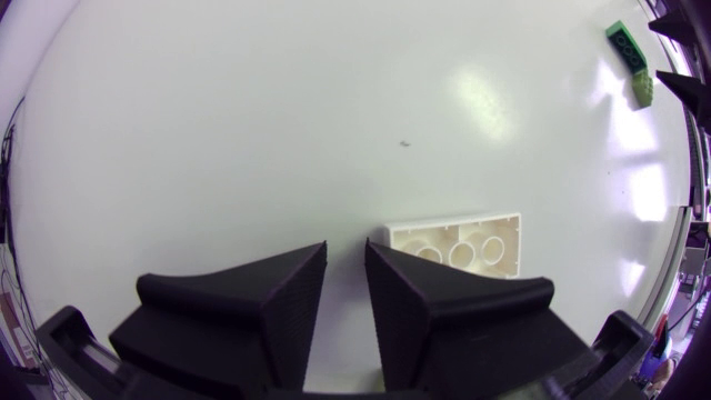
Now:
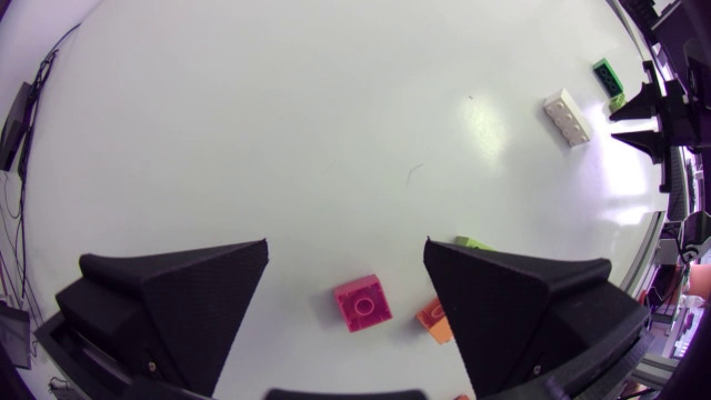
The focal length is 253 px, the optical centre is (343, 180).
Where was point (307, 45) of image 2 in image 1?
[152, 114]
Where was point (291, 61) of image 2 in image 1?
[139, 146]
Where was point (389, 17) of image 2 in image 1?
[257, 26]
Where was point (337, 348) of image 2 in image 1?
out of view
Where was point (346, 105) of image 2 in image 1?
[195, 205]
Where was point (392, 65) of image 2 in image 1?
[255, 117]
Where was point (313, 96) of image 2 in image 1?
[162, 196]
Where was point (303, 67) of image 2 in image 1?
[149, 152]
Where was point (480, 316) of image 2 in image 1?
on the gripper
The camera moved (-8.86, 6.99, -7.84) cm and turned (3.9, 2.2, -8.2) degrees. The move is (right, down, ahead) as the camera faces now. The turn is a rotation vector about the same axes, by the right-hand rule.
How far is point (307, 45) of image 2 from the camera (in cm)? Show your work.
Match in image 1: (152, 114)
Lens distortion: too large to triangulate
Estimated depth ~ 20.2 cm
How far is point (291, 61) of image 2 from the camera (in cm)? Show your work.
Match in image 1: (139, 146)
Lens distortion: too large to triangulate
Estimated depth ~ 19.9 cm
